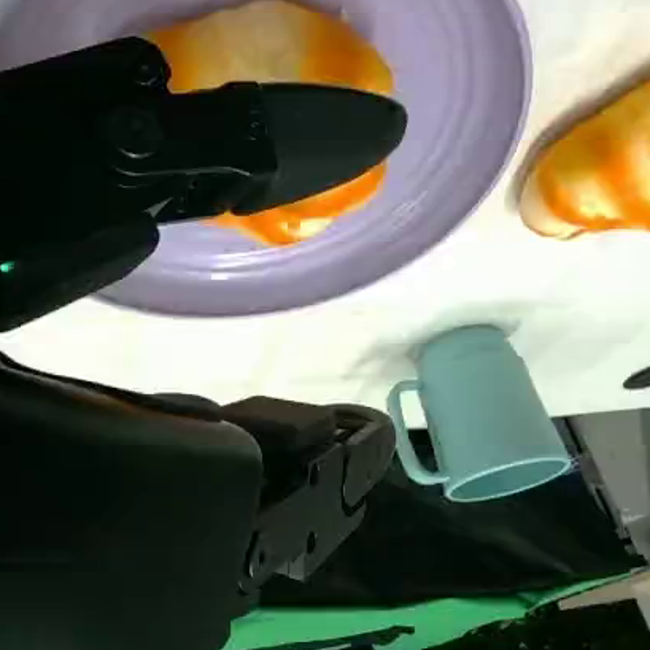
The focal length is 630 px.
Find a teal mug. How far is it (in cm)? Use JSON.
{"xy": [499, 447], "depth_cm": 36.2}
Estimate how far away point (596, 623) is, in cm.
331.7
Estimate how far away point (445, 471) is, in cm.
38.3
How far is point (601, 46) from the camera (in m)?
0.23
